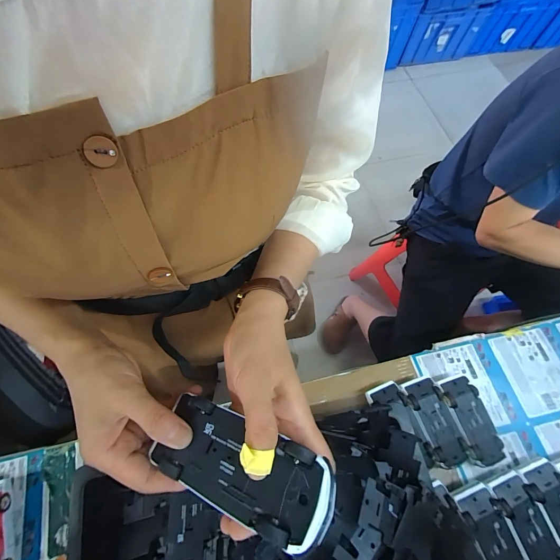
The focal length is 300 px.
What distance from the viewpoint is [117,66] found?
12.9 cm

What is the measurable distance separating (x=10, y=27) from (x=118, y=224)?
3.40 inches

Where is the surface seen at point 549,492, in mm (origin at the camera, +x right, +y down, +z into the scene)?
(367, 292, 445)

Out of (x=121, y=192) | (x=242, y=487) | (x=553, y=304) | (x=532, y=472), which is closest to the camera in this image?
(x=121, y=192)

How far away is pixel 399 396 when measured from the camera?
0.489m

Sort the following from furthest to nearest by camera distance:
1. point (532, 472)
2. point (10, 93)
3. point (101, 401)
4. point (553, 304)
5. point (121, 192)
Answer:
point (553, 304), point (532, 472), point (101, 401), point (121, 192), point (10, 93)

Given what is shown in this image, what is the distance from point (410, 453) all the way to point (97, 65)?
47.9 centimetres

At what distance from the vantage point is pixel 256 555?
0.305m

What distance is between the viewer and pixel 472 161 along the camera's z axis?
708 mm

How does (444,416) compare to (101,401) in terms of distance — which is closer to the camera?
(101,401)

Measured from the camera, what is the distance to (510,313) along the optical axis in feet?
3.620

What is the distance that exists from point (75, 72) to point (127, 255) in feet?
0.297

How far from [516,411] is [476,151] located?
0.524 m

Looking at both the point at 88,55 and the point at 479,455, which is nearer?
the point at 88,55

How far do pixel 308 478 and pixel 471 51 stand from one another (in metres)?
2.660

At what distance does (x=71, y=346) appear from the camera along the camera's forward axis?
0.220 metres

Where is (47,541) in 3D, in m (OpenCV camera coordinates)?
(-0.323, 0.361, 0.395)

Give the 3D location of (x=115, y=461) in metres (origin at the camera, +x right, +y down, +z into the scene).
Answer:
(-0.113, 0.123, 0.197)

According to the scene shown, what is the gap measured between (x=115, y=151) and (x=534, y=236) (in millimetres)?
713

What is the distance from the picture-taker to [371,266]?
1.206 metres

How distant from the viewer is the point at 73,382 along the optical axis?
0.209 meters

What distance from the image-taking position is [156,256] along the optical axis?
183 millimetres

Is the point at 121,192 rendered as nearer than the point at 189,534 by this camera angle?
Yes
